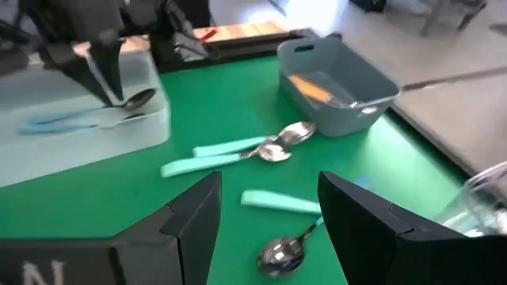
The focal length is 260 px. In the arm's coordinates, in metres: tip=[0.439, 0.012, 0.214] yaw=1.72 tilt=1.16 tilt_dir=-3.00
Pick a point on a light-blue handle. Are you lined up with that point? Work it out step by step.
Light-blue handle: pixel (182, 166)
Spot straight below the gripper: below the image
Offset right in the image ≈ -0.102 m
Offset up in the image ≈ 0.164 m
Image right, in the arm's axes = (cos(yaw), sin(yaw)) = (cos(1.72), sin(1.72)) = (-0.149, 0.989)
Image up, in the arm's axes = (-sin(yaw), cos(yaw)) = (-0.989, -0.149)
Move = offset right × image right + offset up × image up = -0.102 × (-0.149, 0.989) + 0.164 × (-0.989, -0.149) = (-0.147, -0.125) m
Target = tip + move = (0.439, 0.012) + (-0.147, -0.125) = (0.292, -0.113) m
Length of the move = √((-0.147)² + (-0.125)²) = 0.193 m
Lined up (within 0.02 m)? 0.193 ≥ 0.02, so no
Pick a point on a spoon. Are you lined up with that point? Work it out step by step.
Spoon: pixel (270, 150)
Spot straight below the gripper: below the image
Offset right in the image ≈ 0.022 m
Offset up in the image ≈ 0.204 m
Image right, in the arm's axes = (cos(yaw), sin(yaw)) = (cos(1.72), sin(1.72)) = (-0.149, 0.989)
Image up, in the arm's axes = (-sin(yaw), cos(yaw)) = (-0.989, -0.149)
Move = offset right × image right + offset up × image up = 0.022 × (-0.149, 0.989) + 0.204 × (-0.989, -0.149) = (-0.205, -0.009) m
Target = tip + move = (0.439, 0.012) + (-0.205, -0.009) = (0.234, 0.003) m
Length of the move = √((-0.205)² + (-0.009)²) = 0.205 m
Lined up (within 0.02 m)? 0.205 ≥ 0.02, so no
